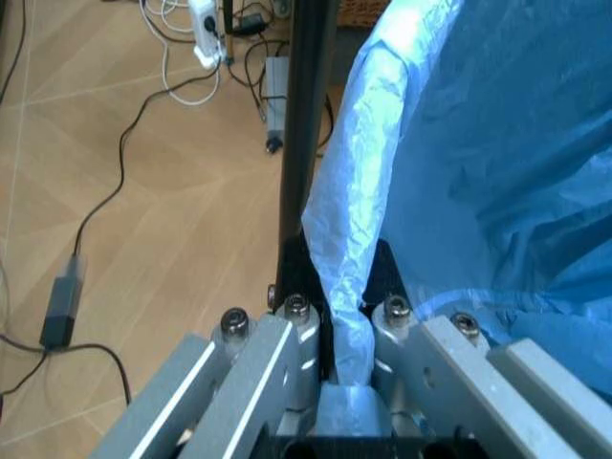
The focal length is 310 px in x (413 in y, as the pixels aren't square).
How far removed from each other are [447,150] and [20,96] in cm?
136.3

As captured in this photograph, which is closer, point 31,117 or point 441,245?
point 441,245

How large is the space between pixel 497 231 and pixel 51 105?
1299 millimetres

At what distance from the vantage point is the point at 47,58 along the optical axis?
1090 millimetres

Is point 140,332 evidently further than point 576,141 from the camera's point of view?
Yes

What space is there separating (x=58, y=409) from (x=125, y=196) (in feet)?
1.425

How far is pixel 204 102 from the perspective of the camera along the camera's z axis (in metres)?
1.050

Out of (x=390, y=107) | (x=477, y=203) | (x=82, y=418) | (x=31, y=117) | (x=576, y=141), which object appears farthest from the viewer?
(x=31, y=117)

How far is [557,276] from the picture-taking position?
0.197 metres

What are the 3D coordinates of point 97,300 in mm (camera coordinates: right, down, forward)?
(-535, 137, 787)

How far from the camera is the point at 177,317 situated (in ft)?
2.568

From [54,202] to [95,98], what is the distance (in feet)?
1.020

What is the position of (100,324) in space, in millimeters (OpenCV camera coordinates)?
(-511, 178, 765)

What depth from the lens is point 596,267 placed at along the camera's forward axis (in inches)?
7.29

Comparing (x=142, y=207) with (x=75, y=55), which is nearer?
(x=142, y=207)

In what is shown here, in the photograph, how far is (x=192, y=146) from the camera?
0.982 m

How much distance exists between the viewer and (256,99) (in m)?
1.066

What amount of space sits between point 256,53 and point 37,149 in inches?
29.32

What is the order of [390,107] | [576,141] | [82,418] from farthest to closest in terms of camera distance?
[82,418]
[576,141]
[390,107]

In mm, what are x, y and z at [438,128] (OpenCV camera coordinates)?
(73, -42, 171)

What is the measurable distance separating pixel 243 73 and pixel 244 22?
0.185 metres

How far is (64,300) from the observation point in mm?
751

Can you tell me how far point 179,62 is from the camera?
43.93 inches
